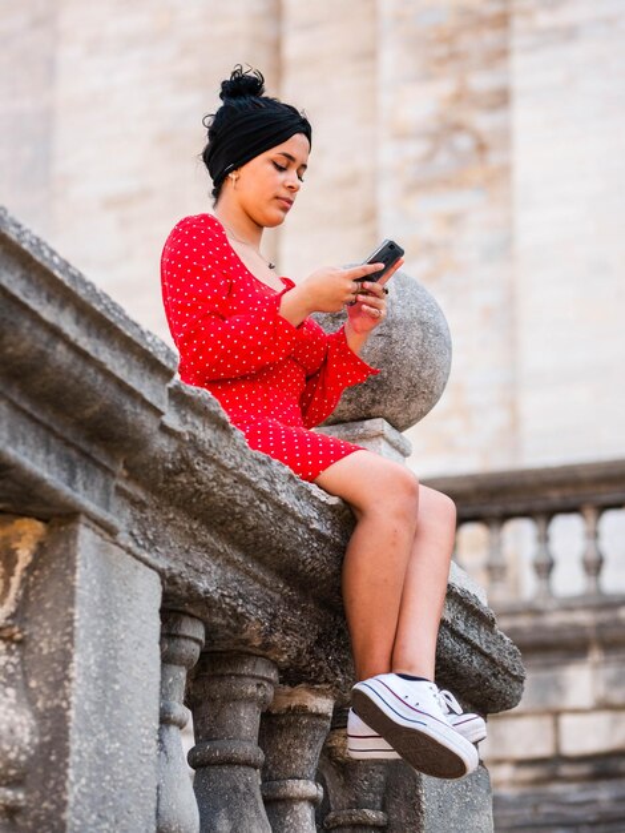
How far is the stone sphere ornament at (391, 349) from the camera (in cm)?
764.3
